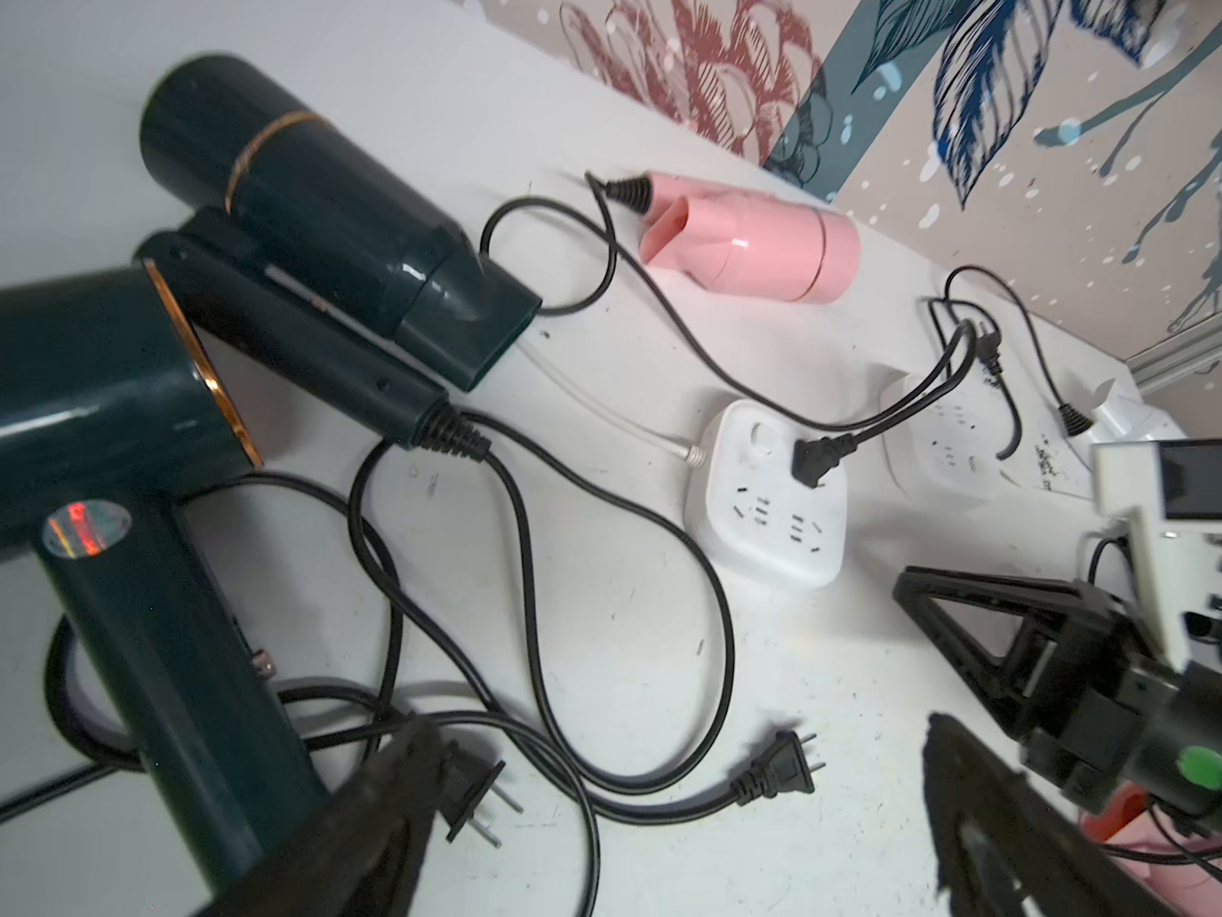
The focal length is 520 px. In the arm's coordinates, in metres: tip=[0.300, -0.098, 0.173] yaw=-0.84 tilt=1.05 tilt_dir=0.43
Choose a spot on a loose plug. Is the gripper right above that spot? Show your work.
Loose plug: pixel (470, 787)
Where the gripper would land: (507, 748)
Error right in the image ≈ -0.014 m
Error up in the image ≈ -0.013 m
Image right, in the arm's axes = (cos(yaw), sin(yaw)) = (cos(-0.84), sin(-0.84)) = (0.667, -0.745)
Image up, in the arm's axes = (-sin(yaw), cos(yaw)) = (0.745, 0.667)
Move = error right · image right + error up · image up = -0.014 · (0.667, -0.745) + (-0.013) · (0.745, 0.667) = (-0.019, 0.002) m
Goal = tip + move = (0.300, -0.098) + (-0.019, 0.002) = (0.281, -0.096) m
Length of the move = √((-0.019)² + 0.002²) = 0.019 m
Lined up (within 0.02 m)? 0.019 < 0.02, so yes
